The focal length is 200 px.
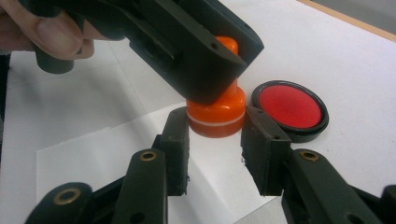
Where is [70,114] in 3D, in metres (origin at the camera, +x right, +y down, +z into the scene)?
(-0.111, 0.002, 0.177)

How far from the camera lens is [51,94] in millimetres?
191

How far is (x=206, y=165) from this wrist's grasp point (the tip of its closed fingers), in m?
0.051

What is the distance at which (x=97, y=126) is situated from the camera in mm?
170

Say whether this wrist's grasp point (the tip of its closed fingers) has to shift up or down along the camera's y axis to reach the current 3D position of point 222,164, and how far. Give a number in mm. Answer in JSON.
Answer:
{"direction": "down", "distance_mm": 33}

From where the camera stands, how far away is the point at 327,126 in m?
0.170

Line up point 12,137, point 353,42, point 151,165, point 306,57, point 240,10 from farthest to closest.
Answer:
point 240,10 → point 353,42 → point 306,57 → point 12,137 → point 151,165

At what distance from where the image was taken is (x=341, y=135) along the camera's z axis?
0.179 metres

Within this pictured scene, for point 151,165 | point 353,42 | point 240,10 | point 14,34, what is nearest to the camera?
point 151,165

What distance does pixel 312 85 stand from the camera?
22.6 centimetres

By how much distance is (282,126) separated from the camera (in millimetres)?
165

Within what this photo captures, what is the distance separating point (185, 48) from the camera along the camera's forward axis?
67 millimetres

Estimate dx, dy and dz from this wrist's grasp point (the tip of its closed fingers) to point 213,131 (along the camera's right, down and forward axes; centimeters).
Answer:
(-0.2, 0.2, -2.4)

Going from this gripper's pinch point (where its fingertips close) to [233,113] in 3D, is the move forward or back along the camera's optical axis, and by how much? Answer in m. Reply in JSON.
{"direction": "back", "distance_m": 0.028}

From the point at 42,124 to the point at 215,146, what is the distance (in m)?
0.144

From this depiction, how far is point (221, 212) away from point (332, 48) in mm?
284

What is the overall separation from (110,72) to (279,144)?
0.201m

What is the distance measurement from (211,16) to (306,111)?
0.453 ft

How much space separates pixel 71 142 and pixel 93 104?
41 millimetres

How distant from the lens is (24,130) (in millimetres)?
163

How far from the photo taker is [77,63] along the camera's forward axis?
0.227 metres

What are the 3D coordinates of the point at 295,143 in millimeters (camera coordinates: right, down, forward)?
(82, 26, 169)

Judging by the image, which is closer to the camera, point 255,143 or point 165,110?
point 255,143

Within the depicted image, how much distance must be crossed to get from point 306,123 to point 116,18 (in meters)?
0.161

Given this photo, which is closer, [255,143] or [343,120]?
[255,143]

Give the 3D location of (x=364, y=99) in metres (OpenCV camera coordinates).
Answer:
(0.178, -0.013, 0.214)

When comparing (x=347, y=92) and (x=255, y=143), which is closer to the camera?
(x=255, y=143)
